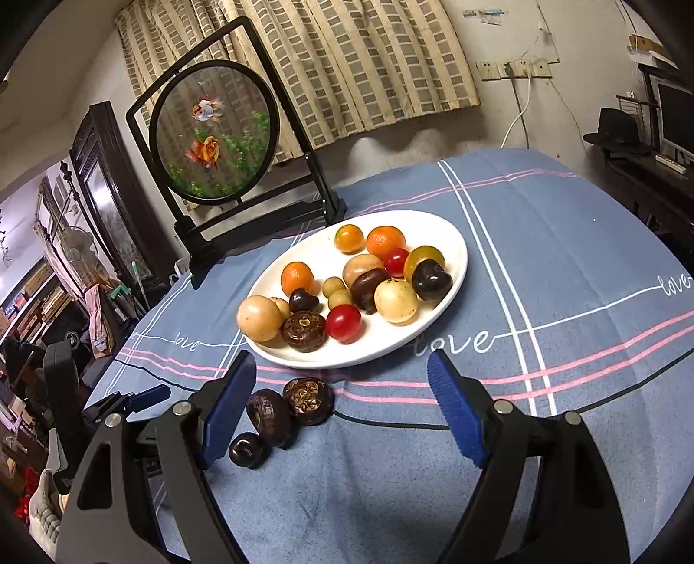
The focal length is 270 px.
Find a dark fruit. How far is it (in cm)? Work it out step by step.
Pixel: (432, 283)
Edges: (416, 293), (443, 269)
Apparent span = sqrt((443 - 416)^2 + (293 - 269)^2) = 36 px
Physical span: about 3.0 cm
Depth = focal length * physical span / apparent span = 270 * 3.0 / 36 = 22.5 cm
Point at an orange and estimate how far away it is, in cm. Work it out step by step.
Pixel: (384, 239)
Edges: (366, 250), (401, 232)
Apparent span = sqrt((401 - 366)^2 + (250 - 232)^2) = 39 px
Physical span: about 4.4 cm
Depth = focal length * physical span / apparent span = 270 * 4.4 / 39 = 30.5 cm
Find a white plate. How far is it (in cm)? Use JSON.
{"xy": [420, 227], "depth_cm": 31.5}
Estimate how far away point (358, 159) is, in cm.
101.4
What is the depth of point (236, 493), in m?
0.148
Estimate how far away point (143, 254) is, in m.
1.302
